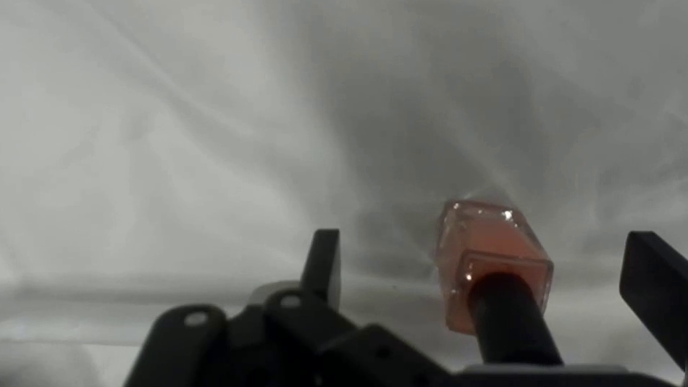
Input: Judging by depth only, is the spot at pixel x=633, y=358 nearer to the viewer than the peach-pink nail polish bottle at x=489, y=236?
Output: No
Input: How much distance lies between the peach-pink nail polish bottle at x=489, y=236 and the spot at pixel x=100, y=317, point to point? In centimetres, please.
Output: 14.8 centimetres or so.
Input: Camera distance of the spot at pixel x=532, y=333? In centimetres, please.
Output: Close to 12.4 centimetres.
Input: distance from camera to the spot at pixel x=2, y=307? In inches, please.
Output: The spot at pixel x=2, y=307 sits about 8.4 inches away.
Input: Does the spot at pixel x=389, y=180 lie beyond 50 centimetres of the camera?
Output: No
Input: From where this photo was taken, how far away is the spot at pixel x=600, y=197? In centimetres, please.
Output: Its depth is about 17.9 centimetres.
